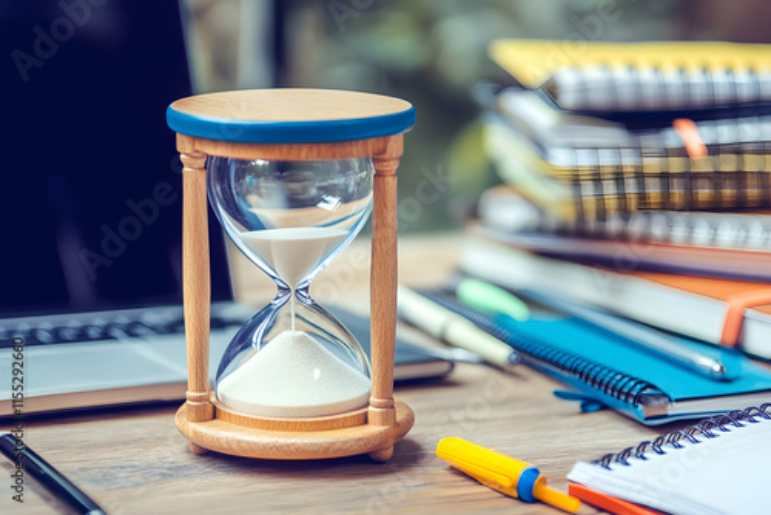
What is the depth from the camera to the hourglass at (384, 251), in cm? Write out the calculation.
Edge pixels: (290, 89), (293, 460)
Actual size across the view ≈ 14.5 cm
Size in the image = √((293 − 290)² + (460 − 89)²) = 371 px
Focal length ≈ 2090 px
Depth = focal length × actual size ÷ size in the image = 2090 × 14.5 ÷ 371 = 81.7 cm
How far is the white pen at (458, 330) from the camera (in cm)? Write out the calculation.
Edge pixels: (397, 296), (518, 362)
Actual size across the view ≈ 6.6 cm
Size in the image = √((518 − 397)² + (362 − 296)²) = 138 px
Depth = focal length × actual size ÷ size in the image = 2090 × 6.6 ÷ 138 = 100.0 cm
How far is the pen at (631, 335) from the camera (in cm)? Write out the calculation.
Edge pixels: (518, 292), (741, 365)
Actual size across the view ≈ 10.7 cm
Size in the image = √((741 − 518)² + (365 − 292)²) = 235 px
Depth = focal length × actual size ÷ size in the image = 2090 × 10.7 ÷ 235 = 95.2 cm
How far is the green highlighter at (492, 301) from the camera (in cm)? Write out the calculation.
Edge pixels: (455, 287), (530, 312)
Actual size across the view ≈ 4.0 cm
Size in the image = √((530 − 455)² + (312 − 287)²) = 79 px
Depth = focal length × actual size ÷ size in the image = 2090 × 4.0 ÷ 79 = 105.8 cm
